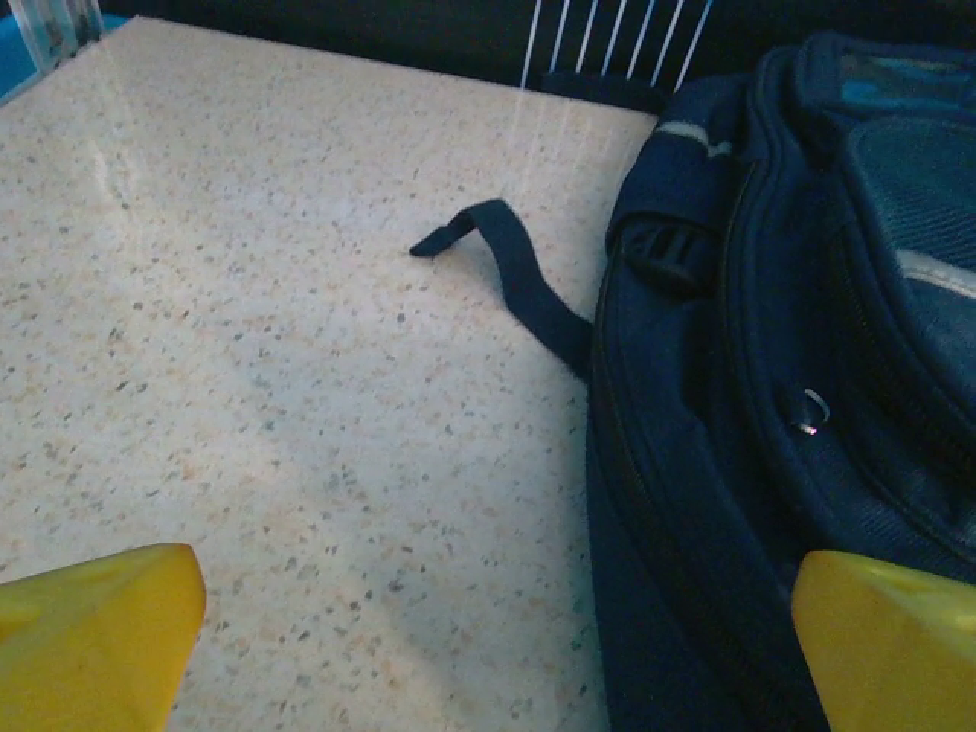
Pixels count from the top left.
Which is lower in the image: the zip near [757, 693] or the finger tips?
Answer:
the zip near [757, 693]
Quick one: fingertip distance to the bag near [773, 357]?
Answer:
9.1 cm
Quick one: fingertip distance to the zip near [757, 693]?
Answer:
7.2 cm
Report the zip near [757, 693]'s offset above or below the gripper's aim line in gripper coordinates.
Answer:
down 4.5 cm
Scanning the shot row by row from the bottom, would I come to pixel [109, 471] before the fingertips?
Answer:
no
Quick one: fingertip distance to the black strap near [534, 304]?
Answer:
17.2 cm
